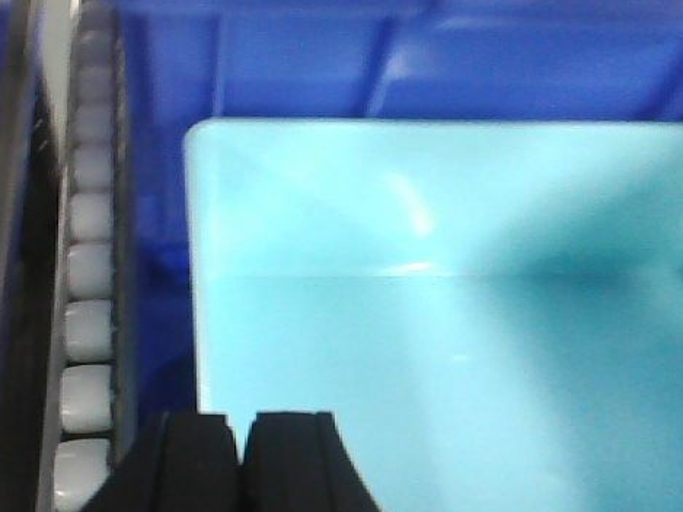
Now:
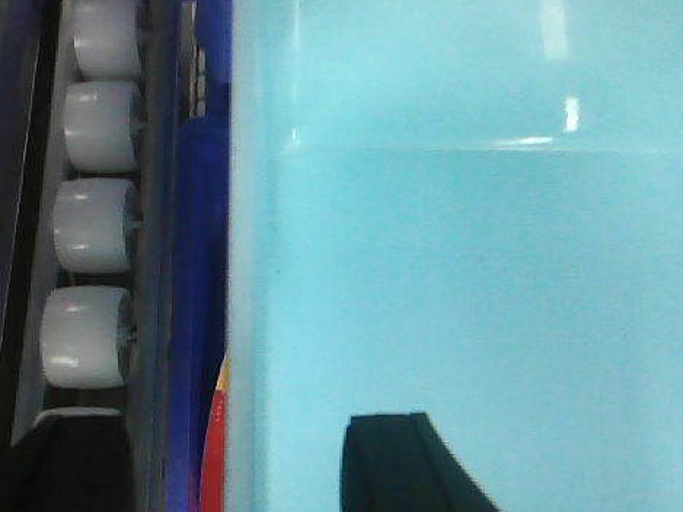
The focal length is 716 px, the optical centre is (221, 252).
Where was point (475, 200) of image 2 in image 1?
[334, 300]
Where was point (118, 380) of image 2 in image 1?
[111, 429]
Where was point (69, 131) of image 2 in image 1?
[74, 269]
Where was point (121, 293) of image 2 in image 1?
[112, 370]
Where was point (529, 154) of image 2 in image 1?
[363, 275]
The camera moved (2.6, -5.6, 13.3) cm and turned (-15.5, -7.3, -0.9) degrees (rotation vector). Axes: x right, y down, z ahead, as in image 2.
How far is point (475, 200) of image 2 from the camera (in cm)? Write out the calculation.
Same point in image 1: (334, 300)
Lens distortion: small
With the camera's turn undone = (334, 300) rotated by (15.5, 7.3, 0.9) degrees = (434, 105)
Shift in y = 105 - 200 = -95 px
Pixels from centre = 105 - 252 = -147 px
Depth = (focal length * move down - pixels from centre * move ahead) / shift = (716 * (-5.6) - (-147) * 13.3) / (-95) = (-4009.6 - (-1955.1)) / (-95) = -2054.5 / (-95) = 21.6 cm
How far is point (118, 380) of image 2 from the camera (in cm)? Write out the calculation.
Same point in image 1: (111, 429)
Lens distortion: small
With the camera's turn undone = (111, 429) rotated by (15.5, 7.3, 0.9) degrees = (204, 230)
Shift in y = 230 - 380 = -150 px
Pixels from centre = 230 - 252 = -22 px
Depth = (focal length * move down - pixels from centre * move ahead) / shift = (716 * (-5.6) - (-22) * 13.3) / (-150) = (-4009.6 - (-292.6)) / (-150) = -3717 / (-150) = 24.8 cm
